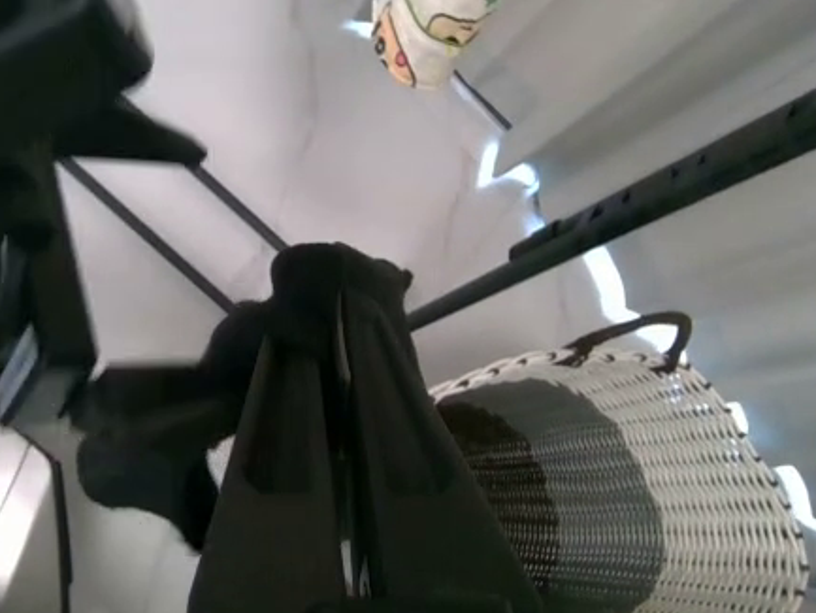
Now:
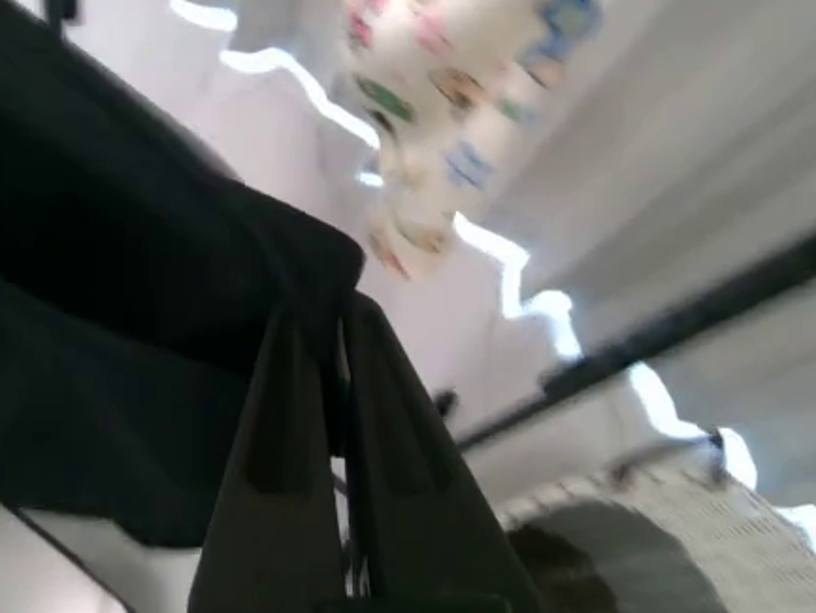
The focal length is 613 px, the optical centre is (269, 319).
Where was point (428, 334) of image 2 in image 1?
[390, 207]
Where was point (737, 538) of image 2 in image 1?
[675, 423]
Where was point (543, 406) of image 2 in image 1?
[512, 273]
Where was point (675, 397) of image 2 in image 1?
[627, 284]
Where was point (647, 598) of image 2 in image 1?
[574, 478]
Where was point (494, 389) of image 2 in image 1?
[451, 269]
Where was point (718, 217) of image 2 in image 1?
[708, 103]
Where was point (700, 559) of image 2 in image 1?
[633, 442]
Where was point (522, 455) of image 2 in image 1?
[470, 338]
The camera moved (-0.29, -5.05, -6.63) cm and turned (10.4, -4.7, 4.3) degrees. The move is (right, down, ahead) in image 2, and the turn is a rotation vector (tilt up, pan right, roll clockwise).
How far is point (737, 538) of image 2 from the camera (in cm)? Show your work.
Same point in image 1: (675, 423)
Lens distortion: too large to triangulate
Estimated depth ~ 71.1 cm
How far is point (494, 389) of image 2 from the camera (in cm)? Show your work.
Same point in image 1: (451, 269)
Lens distortion: small
Without the rotation = (451, 269) rotated by (-10.4, 4.7, -4.3) degrees = (507, 365)
Disparity in y = 365 - 389 = -24 px
Pixels from centre = 365 - 319 = 46 px
Depth = (focal length * move down - pixels from centre * move ahead) / disparity = (613 * (-5.05) - 46 * (-6.63)) / (-24) = (-3095.65 - (-304.98)) / (-24) = -2790.67 / (-24) = 116.3 cm
